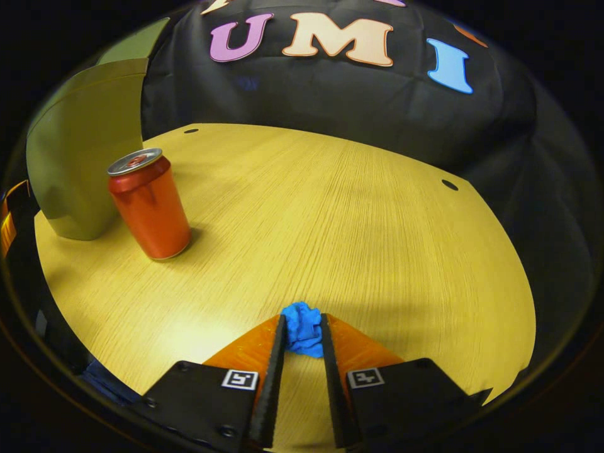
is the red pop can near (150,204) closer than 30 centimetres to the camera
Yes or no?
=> Yes
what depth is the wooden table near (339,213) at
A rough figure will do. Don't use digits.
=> Twenty-six centimetres
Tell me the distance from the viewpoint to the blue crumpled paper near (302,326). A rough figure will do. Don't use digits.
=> Twelve centimetres
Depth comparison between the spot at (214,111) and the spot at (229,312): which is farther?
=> The spot at (214,111)
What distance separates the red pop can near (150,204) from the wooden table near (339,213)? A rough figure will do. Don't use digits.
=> Twenty-one centimetres
